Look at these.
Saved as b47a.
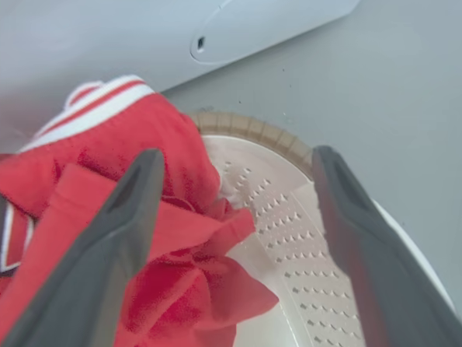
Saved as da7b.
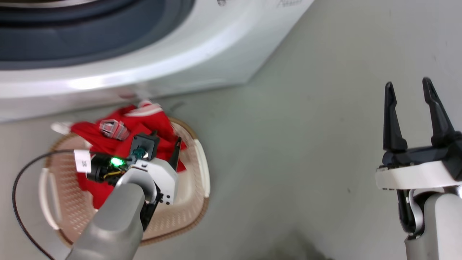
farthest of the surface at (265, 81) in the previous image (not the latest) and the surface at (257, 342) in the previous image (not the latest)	the surface at (265, 81) in the previous image (not the latest)
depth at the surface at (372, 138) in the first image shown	35.4cm
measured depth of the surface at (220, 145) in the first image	21.4cm
